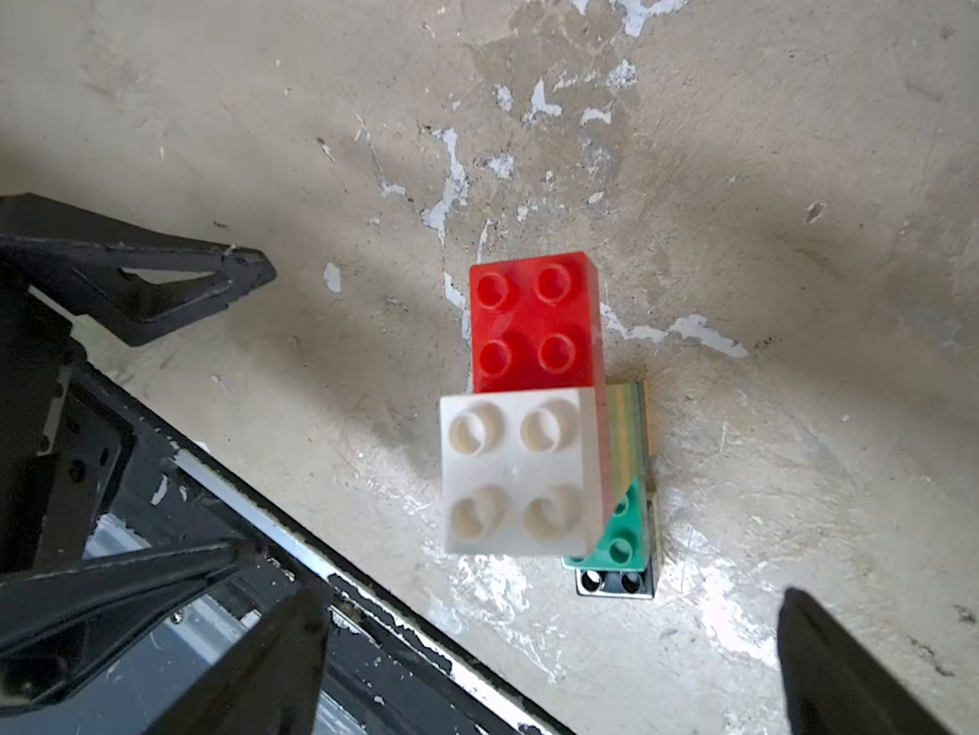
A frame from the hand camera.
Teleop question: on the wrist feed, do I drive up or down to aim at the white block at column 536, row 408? In the wrist camera image, pointing straight at the white block at column 536, row 408 requires the gripper to move up.
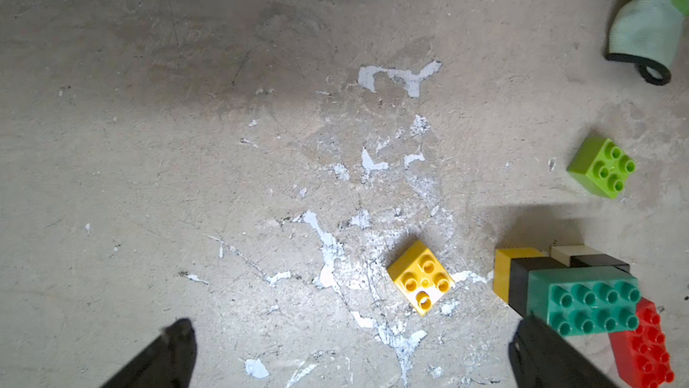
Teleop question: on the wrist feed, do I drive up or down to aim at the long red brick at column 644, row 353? In the wrist camera image, pointing straight at the long red brick at column 644, row 353 requires the gripper to move down.
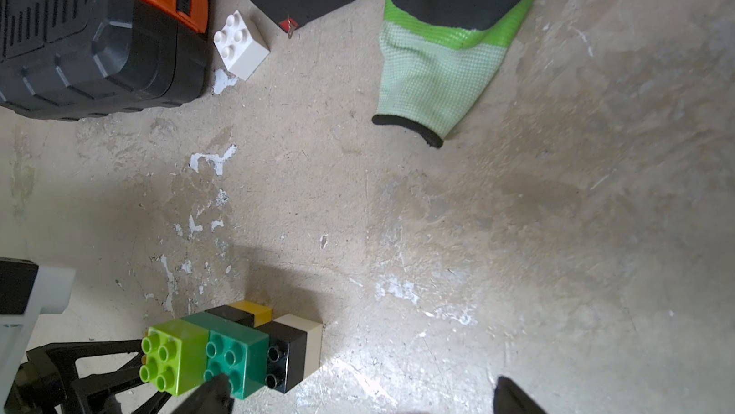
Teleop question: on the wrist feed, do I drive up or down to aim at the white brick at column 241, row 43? In the wrist camera image, pointing straight at the white brick at column 241, row 43 requires the gripper to move up.
